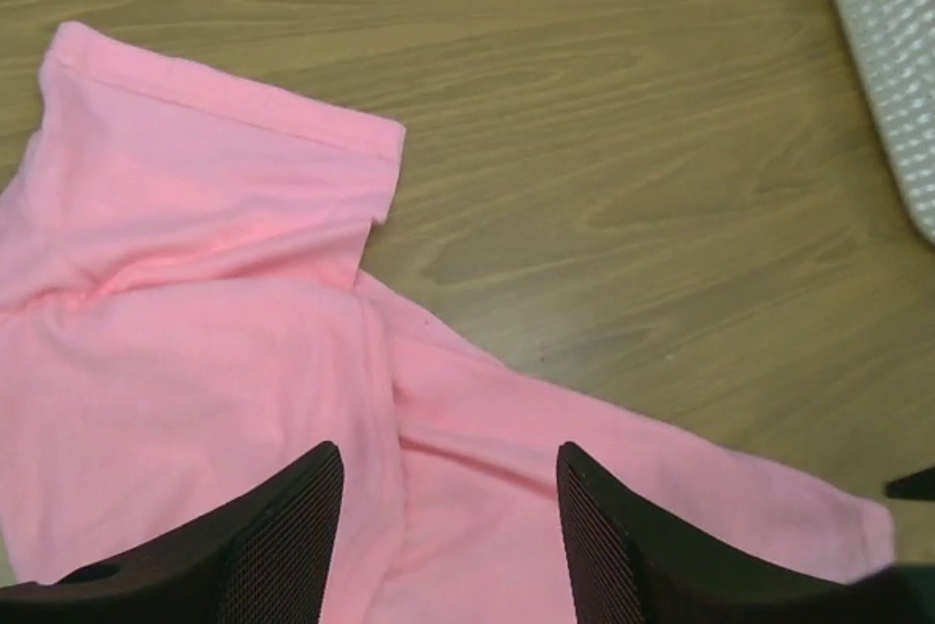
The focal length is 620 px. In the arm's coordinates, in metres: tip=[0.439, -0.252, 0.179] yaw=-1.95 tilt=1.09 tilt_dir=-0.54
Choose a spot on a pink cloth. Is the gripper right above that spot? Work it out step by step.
Pink cloth: pixel (175, 325)
Spot straight below the gripper: (364, 468)
Offset right in the image ≈ -0.091 m
Offset up in the image ≈ 0.065 m
Image right, in the arm's axes = (cos(yaw), sin(yaw)) = (cos(-1.95), sin(-1.95)) = (-0.370, -0.929)
Image up, in the arm's axes = (-sin(yaw), cos(yaw)) = (0.929, -0.370)
Move = offset right * image right + offset up * image up = -0.091 * (-0.370, -0.929) + 0.065 * (0.929, -0.370) = (0.094, 0.060) m
Target = tip + move = (0.439, -0.252) + (0.094, 0.060) = (0.533, -0.192) m
Length of the move = sqrt(0.094^2 + 0.060^2) = 0.112 m
Lined up (within 0.02 m)? 0.112 >= 0.02, so no
